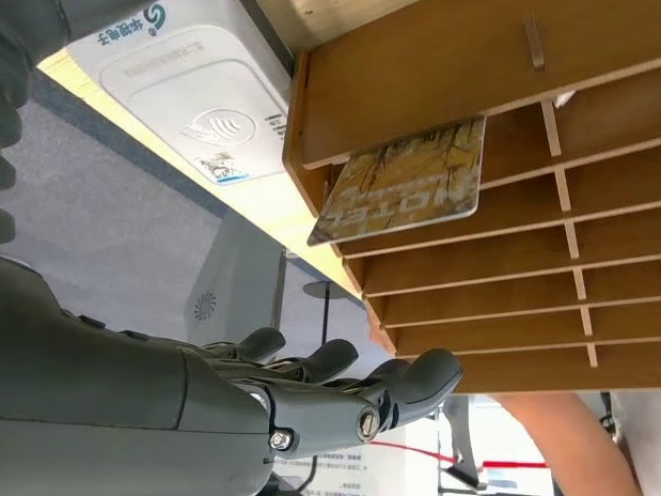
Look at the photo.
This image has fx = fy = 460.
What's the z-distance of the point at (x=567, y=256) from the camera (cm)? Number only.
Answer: 19.6
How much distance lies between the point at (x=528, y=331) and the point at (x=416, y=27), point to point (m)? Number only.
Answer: 0.160
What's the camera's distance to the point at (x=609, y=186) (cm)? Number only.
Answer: 17.4
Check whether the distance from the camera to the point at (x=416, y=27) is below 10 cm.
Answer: Nope.
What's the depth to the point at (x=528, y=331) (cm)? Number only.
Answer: 24.3
